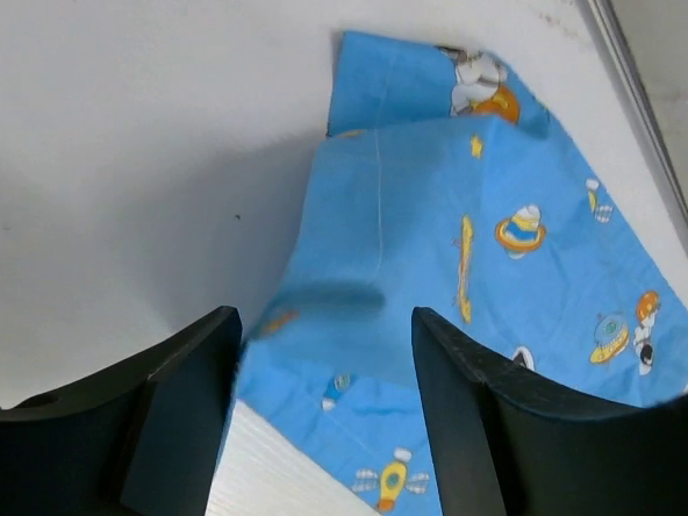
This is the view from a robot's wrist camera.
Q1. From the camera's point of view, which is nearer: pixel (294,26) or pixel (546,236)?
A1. pixel (294,26)

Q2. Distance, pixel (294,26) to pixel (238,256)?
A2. 12.6 centimetres

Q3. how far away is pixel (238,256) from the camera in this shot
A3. 24.6 centimetres

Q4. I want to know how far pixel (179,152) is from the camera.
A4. 22.4 centimetres

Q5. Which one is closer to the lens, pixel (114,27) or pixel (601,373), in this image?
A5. pixel (114,27)

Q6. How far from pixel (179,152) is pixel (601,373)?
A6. 39.2 centimetres

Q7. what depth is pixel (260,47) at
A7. 23.5 centimetres

